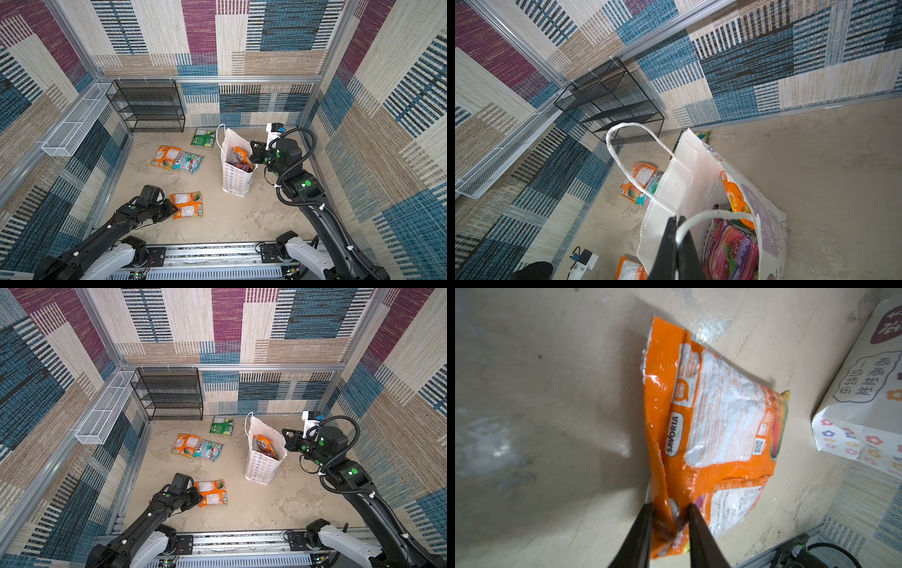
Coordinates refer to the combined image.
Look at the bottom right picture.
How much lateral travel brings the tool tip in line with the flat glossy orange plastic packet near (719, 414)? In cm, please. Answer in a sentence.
The sideways correction needed to align the end effector with the flat glossy orange plastic packet near (719, 414) is 2.9cm right.
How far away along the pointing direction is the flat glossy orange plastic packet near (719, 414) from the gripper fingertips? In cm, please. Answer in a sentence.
The fingertips would draw level with the flat glossy orange plastic packet near (719, 414) after a forward move of 2.1cm.
